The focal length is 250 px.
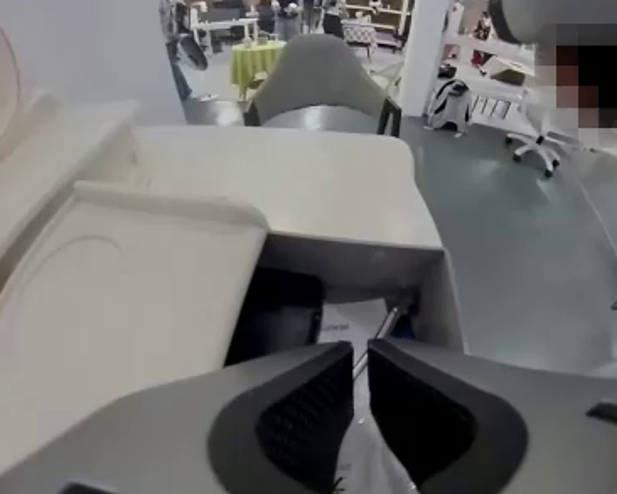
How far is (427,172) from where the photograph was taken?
1.42 m

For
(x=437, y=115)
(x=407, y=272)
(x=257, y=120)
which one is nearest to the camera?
(x=407, y=272)

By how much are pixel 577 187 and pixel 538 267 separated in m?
1.17

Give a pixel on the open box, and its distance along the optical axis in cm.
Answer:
(343, 258), 13.8 cm

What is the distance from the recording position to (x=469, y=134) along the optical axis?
69.06 inches

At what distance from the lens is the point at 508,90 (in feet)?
5.51

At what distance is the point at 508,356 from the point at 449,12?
2.25m

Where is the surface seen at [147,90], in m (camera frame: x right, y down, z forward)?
(-0.302, -0.269, 0.380)

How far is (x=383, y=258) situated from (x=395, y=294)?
34mm

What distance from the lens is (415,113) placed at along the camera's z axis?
1.91m

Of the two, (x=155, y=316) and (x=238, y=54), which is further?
(x=238, y=54)

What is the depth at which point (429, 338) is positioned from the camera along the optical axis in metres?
0.12

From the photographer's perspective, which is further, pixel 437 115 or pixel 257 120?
pixel 437 115

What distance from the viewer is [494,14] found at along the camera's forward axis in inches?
2.12

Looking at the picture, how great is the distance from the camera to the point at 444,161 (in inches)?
59.02

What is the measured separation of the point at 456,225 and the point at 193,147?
1.23 m

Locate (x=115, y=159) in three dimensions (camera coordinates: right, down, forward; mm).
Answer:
(-183, -75, 206)

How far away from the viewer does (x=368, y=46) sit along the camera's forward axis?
10.191ft
